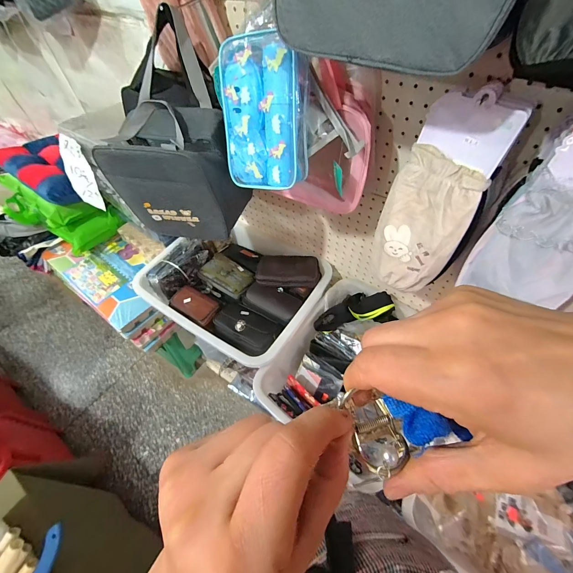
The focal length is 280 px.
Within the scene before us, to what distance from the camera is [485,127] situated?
36.6 cm

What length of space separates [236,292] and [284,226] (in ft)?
0.843

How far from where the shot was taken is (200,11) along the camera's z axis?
1.679 feet

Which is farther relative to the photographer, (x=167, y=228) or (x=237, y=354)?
(x=237, y=354)

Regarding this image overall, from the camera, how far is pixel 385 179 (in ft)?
1.927

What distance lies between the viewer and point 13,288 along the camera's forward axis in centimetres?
188.0

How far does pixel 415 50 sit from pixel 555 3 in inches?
4.24

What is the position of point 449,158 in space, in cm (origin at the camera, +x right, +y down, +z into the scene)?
(23.9, -18.7, 40.9)

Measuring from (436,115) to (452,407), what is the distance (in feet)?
1.424

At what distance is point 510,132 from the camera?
34.8 cm

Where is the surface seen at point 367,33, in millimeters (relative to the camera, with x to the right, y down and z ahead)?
(87, -273, 301)

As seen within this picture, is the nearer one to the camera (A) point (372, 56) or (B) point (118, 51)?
(A) point (372, 56)

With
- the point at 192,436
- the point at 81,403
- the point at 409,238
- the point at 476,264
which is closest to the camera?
the point at 476,264

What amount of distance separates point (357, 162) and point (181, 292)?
0.620 meters

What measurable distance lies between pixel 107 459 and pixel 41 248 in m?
0.940

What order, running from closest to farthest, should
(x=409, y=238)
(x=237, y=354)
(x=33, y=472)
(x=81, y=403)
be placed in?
(x=409, y=238) → (x=237, y=354) → (x=33, y=472) → (x=81, y=403)

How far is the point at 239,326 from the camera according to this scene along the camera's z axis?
763 millimetres

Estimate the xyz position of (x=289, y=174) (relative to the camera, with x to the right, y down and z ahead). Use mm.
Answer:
(4, -184, 458)

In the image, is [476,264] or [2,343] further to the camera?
[2,343]

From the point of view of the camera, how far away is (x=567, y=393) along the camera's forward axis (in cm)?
10.1

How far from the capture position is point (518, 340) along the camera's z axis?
109mm

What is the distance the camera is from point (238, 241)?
1.032 metres

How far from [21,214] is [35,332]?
0.957m
